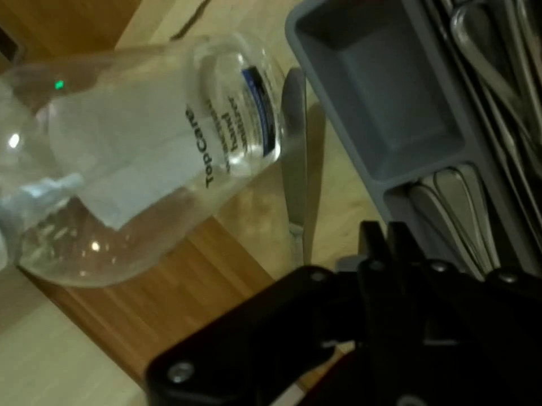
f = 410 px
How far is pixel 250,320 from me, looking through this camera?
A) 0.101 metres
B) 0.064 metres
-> A
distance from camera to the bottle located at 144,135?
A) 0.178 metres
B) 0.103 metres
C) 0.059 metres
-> A
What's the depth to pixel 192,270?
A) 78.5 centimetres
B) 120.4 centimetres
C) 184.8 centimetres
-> C
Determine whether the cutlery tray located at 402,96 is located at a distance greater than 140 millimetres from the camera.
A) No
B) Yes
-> B
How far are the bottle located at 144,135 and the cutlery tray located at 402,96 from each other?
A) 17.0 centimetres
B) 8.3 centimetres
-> A
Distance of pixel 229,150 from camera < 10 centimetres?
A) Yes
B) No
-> B
